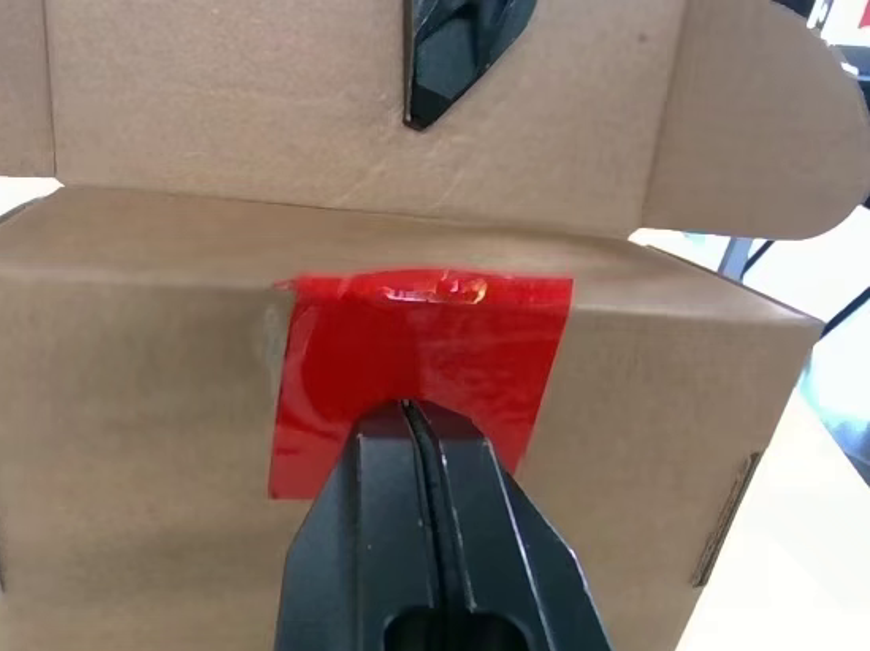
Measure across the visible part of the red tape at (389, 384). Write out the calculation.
Actual size ≈ 4.4 cm
Endpoints: (281, 384), (547, 384)
Size in pixels = 547 - 281 = 266 px
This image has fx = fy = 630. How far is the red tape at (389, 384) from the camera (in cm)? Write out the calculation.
Depth = focal length · actual size / size in pixels = 630 · 4.4 / 266 = 10.4 cm
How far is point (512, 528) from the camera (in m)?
0.064
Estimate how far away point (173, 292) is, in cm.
9.2
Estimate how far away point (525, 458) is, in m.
0.109
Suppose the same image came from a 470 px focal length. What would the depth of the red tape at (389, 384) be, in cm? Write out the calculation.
Depth = focal length · actual size / size in pixels = 470 · 4.4 / 266 = 7.8 cm
